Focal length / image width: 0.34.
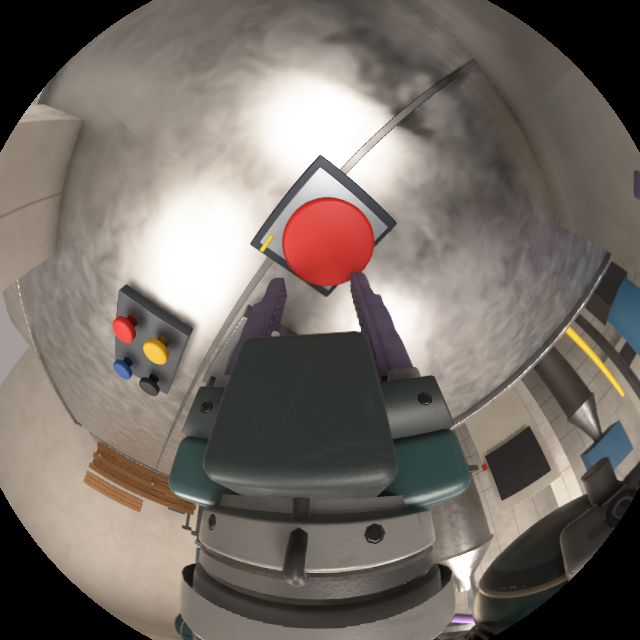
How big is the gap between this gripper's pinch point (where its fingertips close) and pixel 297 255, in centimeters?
2.8

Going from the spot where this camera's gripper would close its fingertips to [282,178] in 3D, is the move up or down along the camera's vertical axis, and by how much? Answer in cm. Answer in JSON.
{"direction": "up", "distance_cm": 13.3}

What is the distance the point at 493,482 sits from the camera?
990mm

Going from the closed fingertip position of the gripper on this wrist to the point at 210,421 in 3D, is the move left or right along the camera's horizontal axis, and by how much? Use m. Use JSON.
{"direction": "left", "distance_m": 0.031}

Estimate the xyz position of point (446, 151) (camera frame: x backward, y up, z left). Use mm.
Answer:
(-184, 214, -161)

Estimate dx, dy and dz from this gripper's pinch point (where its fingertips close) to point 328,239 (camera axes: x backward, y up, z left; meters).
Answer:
(0.021, 0.029, -0.008)

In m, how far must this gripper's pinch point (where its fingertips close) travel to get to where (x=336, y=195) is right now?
0.083

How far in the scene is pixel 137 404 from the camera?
464mm

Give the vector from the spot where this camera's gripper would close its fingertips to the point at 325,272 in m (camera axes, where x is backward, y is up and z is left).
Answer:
(0.007, 0.008, -0.006)

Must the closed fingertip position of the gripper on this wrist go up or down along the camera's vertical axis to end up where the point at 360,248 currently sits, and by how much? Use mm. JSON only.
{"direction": "up", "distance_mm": 24}

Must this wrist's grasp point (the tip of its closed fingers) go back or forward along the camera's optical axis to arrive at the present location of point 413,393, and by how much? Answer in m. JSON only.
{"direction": "back", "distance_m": 0.108}

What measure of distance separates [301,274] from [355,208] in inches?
2.46

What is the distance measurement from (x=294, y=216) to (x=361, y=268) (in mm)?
62

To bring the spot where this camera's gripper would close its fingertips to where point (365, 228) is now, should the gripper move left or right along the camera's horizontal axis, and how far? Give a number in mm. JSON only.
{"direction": "right", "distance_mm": 34}

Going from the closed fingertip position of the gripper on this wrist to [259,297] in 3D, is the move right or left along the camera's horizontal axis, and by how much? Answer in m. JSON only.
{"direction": "left", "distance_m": 0.083}

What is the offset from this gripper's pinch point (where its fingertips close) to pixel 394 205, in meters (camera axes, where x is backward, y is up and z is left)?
(-0.064, 0.113, -0.093)

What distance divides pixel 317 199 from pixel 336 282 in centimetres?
6.4

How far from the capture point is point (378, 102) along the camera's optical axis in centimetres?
15.4

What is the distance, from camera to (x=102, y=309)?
28.0cm

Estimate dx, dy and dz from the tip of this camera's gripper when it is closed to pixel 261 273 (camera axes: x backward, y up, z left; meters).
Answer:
(-0.104, 0.032, 0.074)
